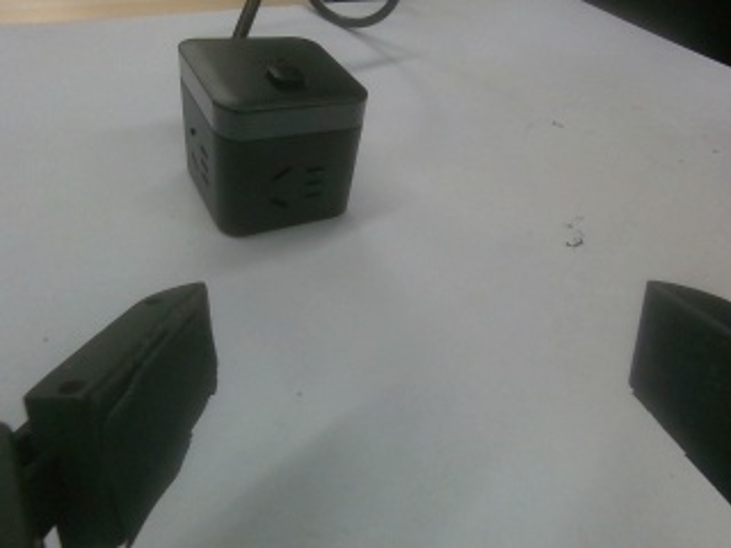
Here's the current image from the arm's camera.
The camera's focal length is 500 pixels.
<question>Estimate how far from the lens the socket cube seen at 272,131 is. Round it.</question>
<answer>About 7 inches</answer>
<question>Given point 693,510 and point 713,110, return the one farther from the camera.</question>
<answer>Point 713,110</answer>
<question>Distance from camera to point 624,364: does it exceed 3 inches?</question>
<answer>Yes</answer>
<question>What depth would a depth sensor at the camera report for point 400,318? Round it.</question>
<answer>About 8 inches</answer>
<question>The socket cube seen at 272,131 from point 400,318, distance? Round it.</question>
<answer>About 3 inches</answer>
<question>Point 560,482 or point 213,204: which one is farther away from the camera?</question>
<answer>Point 213,204</answer>
